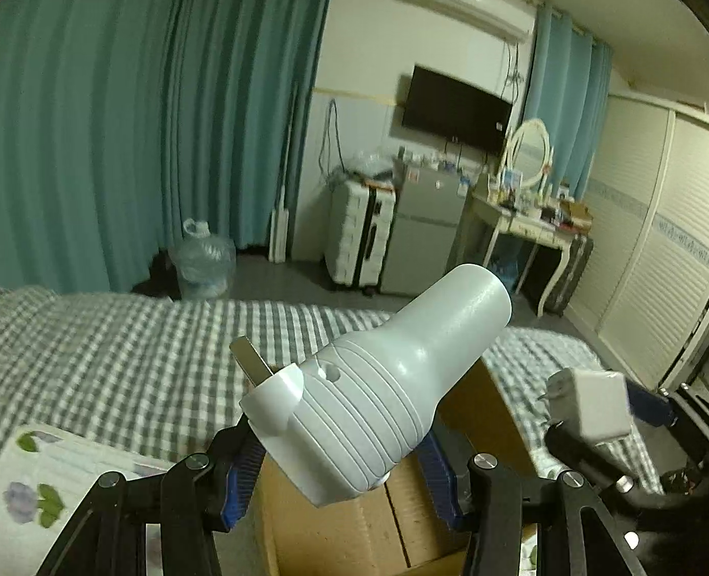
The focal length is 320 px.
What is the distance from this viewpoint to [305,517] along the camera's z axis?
225mm

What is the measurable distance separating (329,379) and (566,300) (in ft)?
8.702

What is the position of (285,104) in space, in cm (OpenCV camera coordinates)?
(-40.9, -116.0, 169.1)

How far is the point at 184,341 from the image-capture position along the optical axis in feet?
1.159

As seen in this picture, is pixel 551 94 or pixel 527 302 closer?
pixel 551 94

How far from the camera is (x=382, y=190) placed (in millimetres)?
1600

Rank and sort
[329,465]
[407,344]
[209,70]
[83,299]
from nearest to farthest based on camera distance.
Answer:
[329,465]
[407,344]
[83,299]
[209,70]

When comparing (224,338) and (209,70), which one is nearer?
(224,338)

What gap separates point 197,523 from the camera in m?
0.046

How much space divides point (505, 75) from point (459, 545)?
246.7 cm

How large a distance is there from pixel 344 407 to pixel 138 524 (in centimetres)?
6.5

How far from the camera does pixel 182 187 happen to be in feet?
5.878

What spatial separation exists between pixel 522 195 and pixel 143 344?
87.53 inches

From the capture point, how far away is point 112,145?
3.353 ft

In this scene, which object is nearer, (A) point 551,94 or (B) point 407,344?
(B) point 407,344

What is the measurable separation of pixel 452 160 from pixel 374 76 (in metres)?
0.752

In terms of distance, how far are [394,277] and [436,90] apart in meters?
1.236

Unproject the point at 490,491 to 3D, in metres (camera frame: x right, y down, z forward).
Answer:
(0.033, 0.047, 0.058)

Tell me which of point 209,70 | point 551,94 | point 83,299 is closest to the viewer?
point 83,299

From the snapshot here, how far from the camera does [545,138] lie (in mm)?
1787

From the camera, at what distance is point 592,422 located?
99 millimetres

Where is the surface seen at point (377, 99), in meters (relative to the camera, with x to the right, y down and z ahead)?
(0.154, -1.179, 1.705)

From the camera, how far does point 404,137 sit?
6.023 feet
